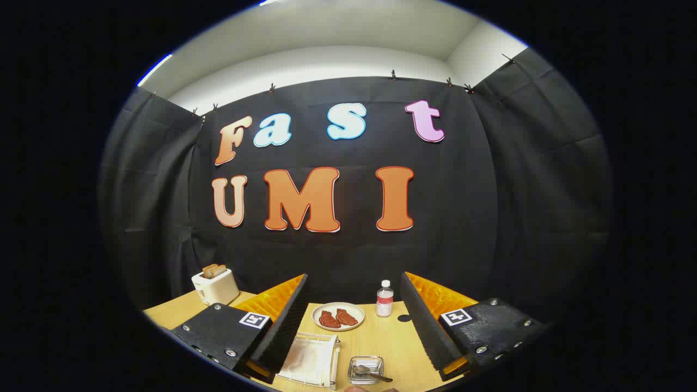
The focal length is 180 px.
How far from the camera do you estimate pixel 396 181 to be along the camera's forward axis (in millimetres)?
700

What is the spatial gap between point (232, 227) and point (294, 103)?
801 mm

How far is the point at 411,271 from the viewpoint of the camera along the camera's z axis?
676 millimetres

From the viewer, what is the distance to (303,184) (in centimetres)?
72.8

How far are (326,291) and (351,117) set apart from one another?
35.61 inches

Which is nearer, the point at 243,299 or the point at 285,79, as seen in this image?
the point at 243,299

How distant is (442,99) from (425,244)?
2.797ft

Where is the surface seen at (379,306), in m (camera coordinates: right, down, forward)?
(0.089, 0.399, 0.504)

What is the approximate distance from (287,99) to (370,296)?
1198 mm

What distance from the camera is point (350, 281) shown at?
2.268ft

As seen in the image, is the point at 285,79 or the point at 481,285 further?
the point at 285,79

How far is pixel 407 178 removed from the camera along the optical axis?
0.70 meters

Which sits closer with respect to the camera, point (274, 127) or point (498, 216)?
point (498, 216)

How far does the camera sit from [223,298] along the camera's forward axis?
466mm

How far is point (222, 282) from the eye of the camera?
0.50 m

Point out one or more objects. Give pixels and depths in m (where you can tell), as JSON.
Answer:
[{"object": "small black disc", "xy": [404, 318], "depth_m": 0.484}, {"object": "white wire dish rack", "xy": [331, 360]}, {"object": "wooden table", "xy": [381, 343]}, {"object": "white toaster", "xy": [215, 286], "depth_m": 0.447}, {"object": "small shiny basket", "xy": [366, 369]}, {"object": "pale plate", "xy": [338, 326], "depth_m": 0.454}]

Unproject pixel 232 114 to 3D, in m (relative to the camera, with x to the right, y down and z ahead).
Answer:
(-0.764, -0.644, 0.787)

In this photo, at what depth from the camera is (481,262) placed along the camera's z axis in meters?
0.64
